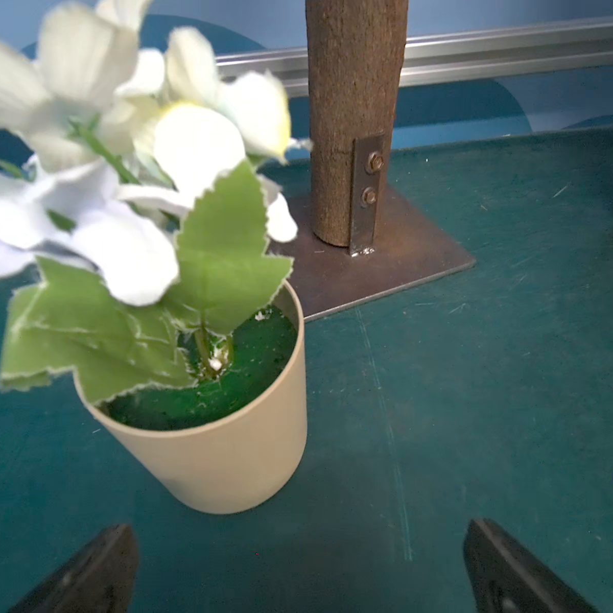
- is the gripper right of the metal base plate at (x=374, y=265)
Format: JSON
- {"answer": false}
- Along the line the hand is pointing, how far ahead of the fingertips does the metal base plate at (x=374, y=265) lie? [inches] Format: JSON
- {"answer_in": 6.8}
